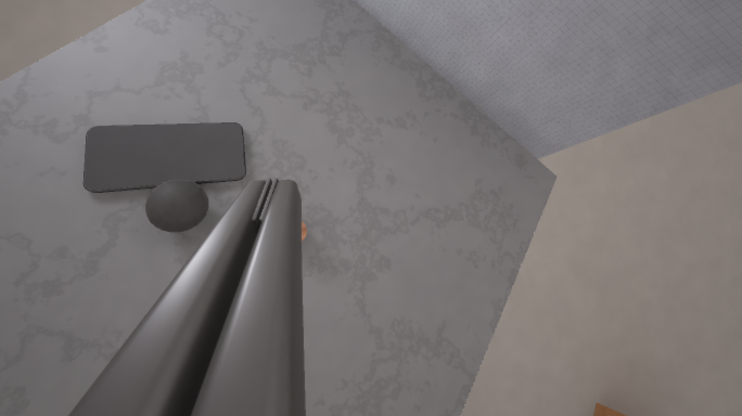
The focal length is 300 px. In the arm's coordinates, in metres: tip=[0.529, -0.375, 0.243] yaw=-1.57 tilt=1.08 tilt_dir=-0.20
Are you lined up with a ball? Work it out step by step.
Ball: pixel (177, 206)
Spot straight below the gripper: (272, 240)
Error right in the image: about -0.092 m
Error up in the image: about 0.029 m
Image right, in the arm's axes = (cos(yaw), sin(yaw)) = (cos(-1.57), sin(-1.57)) = (0.001, -1.000)
Image up, in the arm's axes = (-sin(yaw), cos(yaw)) = (1.000, 0.001)
Move = error right * image right + error up * image up = -0.092 * (0.001, -1.000) + 0.029 * (1.000, 0.001) = (0.029, 0.092) m
New position = tip + move = (0.529, -0.375) + (0.029, 0.092) = (0.558, -0.283) m
Length of the move = sqrt(0.029^2 + 0.092^2) = 0.096 m
Lined up (within 0.02 m)? 0.096 >= 0.02, so no
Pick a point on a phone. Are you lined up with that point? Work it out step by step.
Phone: pixel (162, 155)
Spot straight below the gripper: (272, 240)
Error right in the image: about -0.129 m
Error up in the image: about 0.095 m
Image right, in the arm's axes = (cos(yaw), sin(yaw)) = (cos(-1.57), sin(-1.57)) = (0.001, -1.000)
Image up, in the arm's axes = (-sin(yaw), cos(yaw)) = (1.000, 0.001)
Move = error right * image right + error up * image up = -0.129 * (0.001, -1.000) + 0.095 * (1.000, 0.001) = (0.095, 0.129) m
New position = tip + move = (0.529, -0.375) + (0.095, 0.129) = (0.624, -0.246) m
Length of the move = sqrt(0.095^2 + 0.129^2) = 0.160 m
Lined up (within 0.02 m)? 0.160 >= 0.02, so no
